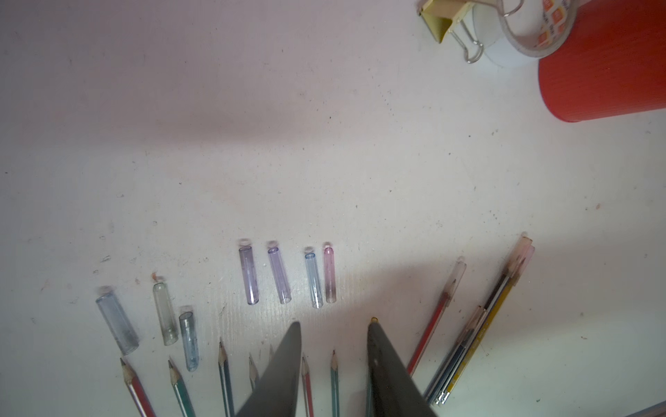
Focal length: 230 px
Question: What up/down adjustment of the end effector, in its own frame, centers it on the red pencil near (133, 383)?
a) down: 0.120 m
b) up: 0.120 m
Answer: a

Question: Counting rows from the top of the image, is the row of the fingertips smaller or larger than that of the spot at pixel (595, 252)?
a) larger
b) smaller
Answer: a

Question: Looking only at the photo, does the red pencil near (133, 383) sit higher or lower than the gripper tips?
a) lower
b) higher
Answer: a

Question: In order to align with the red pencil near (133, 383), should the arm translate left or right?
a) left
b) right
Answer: a

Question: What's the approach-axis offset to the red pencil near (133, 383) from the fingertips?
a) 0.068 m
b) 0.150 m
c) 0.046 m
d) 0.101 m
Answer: c

